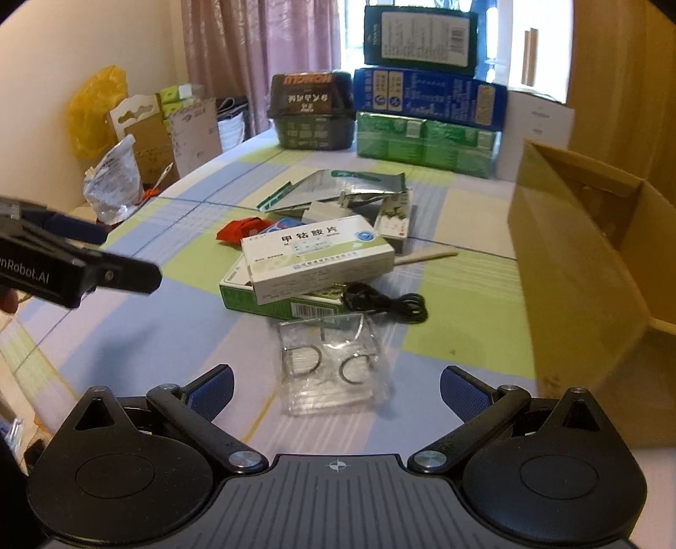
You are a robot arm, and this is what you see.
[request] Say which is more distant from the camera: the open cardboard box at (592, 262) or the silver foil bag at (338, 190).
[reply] the silver foil bag
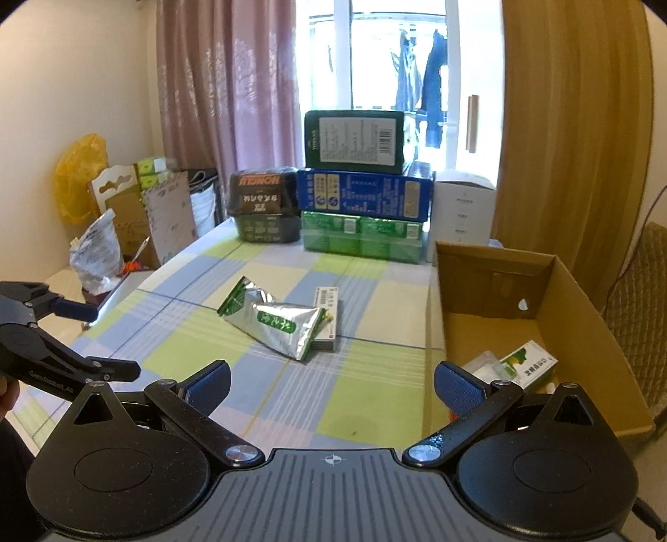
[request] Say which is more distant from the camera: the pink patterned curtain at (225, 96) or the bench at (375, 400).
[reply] the pink patterned curtain
